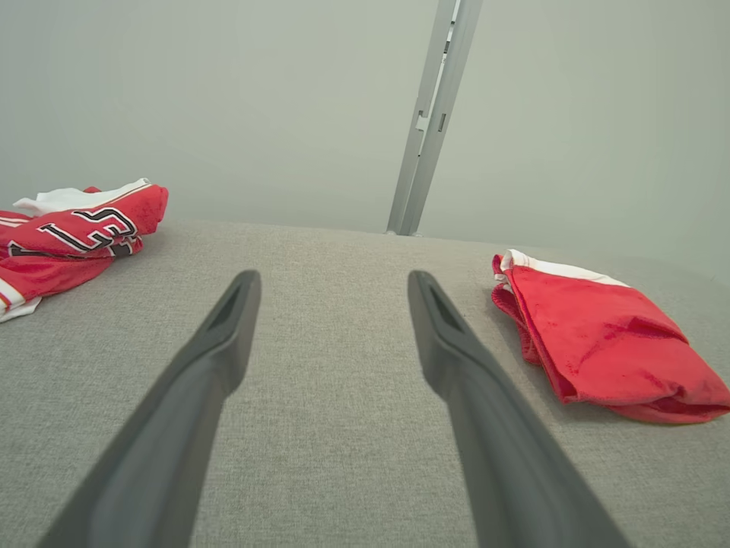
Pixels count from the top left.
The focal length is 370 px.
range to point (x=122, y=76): 23 inches.
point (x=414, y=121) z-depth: 29 inches.
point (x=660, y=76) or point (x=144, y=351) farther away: Point (x=660, y=76).
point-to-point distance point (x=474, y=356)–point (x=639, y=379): 11 inches.
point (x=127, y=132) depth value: 25 inches.
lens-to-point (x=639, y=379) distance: 12 inches.
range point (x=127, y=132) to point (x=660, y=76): 42 inches.
